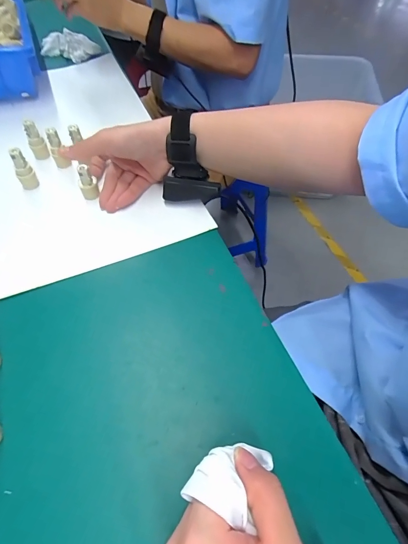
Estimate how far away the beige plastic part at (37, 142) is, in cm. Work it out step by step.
Endpoints: (24, 120), (45, 159)
Physical size ≈ 6.1 cm
Apparent size = √((45 - 24)² + (159 - 120)²) = 44 px
Focal length ≈ 320 px
Distance = focal length · physical size / apparent size = 320 · 6.1 / 44 = 44.4 cm
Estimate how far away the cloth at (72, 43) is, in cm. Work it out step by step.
Endpoints: (42, 39), (103, 53)
Physical size ≈ 12.2 cm
Apparent size = √((103 - 42)² + (53 - 39)²) = 63 px
Distance = focal length · physical size / apparent size = 320 · 12.2 / 63 = 62.0 cm
